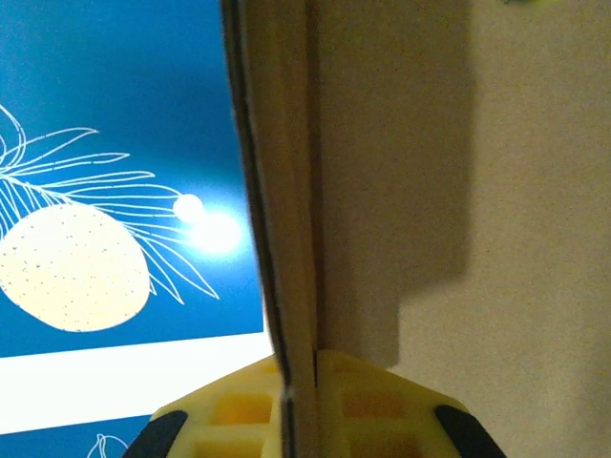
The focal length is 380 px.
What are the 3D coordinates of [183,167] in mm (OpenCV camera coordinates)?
(-144, -72, 442)

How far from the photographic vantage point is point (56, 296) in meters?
0.47

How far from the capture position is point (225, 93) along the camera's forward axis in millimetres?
422

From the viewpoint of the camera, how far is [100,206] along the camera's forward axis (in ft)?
1.44

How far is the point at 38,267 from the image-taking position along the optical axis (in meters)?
0.45

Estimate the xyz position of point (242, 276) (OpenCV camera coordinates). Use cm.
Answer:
(-8.5, 6.4, 50.5)

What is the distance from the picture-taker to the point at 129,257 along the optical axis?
1.532 feet

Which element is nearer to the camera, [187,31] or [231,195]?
[187,31]

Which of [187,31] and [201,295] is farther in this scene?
[201,295]

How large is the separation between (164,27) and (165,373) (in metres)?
0.45

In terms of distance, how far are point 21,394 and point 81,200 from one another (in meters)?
0.29

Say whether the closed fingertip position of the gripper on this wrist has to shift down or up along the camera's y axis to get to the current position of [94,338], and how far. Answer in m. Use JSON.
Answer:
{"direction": "down", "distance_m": 0.111}

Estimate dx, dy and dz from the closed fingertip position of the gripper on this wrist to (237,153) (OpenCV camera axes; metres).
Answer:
(-0.084, -0.125, 0.354)

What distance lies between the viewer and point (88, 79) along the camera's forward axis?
0.39 meters

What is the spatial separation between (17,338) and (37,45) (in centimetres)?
35.4

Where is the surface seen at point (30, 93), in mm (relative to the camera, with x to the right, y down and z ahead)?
(-287, -141, 387)

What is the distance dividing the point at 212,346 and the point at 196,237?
0.554 ft

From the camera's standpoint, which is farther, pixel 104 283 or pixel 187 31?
pixel 104 283

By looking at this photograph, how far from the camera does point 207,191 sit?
0.46 metres

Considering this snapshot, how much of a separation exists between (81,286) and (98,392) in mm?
169

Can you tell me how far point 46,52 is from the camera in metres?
0.38

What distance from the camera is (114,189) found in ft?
1.43

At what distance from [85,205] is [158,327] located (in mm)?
186

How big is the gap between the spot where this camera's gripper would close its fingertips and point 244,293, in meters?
0.43
